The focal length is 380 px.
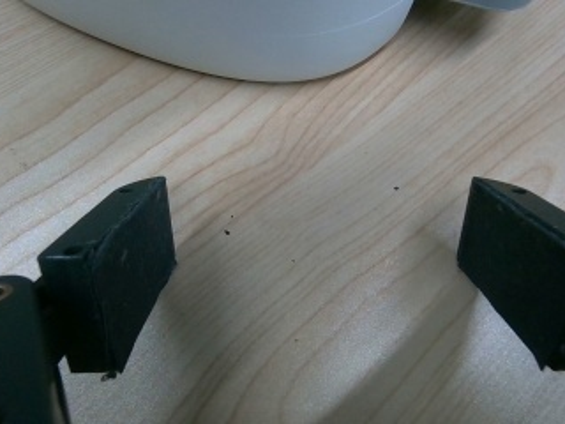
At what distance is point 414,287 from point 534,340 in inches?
1.28

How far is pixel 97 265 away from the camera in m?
0.06

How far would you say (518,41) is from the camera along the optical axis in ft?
0.45

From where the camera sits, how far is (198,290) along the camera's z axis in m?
0.10

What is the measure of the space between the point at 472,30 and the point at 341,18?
6.4 cm

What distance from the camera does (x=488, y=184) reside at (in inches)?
3.23

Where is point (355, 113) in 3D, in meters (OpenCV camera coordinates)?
(0.024, -0.031, 0.122)

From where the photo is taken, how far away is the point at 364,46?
0.12 meters

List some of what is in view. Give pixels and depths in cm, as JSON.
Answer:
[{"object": "bin", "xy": [253, 34], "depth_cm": 10.8}]

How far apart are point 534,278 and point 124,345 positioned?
7.6 cm

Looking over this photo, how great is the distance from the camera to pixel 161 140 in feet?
0.39

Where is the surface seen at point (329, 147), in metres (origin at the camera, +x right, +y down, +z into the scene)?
(0.014, -0.020, 0.117)

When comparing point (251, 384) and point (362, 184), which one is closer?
point (251, 384)

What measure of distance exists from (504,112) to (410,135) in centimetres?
3.3

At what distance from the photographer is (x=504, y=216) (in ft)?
0.25

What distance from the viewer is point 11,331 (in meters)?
0.05

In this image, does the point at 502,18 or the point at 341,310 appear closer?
the point at 341,310

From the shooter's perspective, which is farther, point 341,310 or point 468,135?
point 468,135
